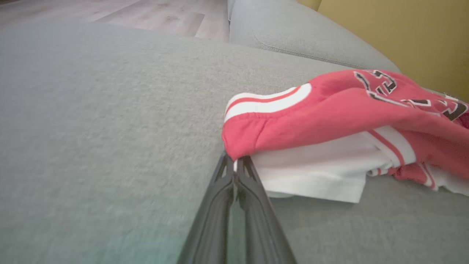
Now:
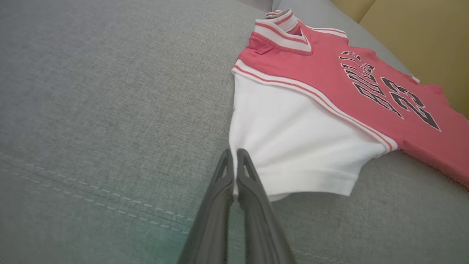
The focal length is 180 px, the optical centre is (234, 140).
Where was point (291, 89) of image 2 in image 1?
hidden
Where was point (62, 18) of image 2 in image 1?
out of view
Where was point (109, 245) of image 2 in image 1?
out of view
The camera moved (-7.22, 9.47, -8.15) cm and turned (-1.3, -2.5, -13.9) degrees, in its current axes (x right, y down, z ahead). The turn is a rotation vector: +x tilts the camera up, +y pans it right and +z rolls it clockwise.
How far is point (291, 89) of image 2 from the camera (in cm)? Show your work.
Same point in image 1: hidden, so can't triangulate
Estimated depth: about 17.0 cm
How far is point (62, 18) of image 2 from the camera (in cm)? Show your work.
Same point in image 1: out of view, so can't triangulate
Estimated depth: about 14.8 cm
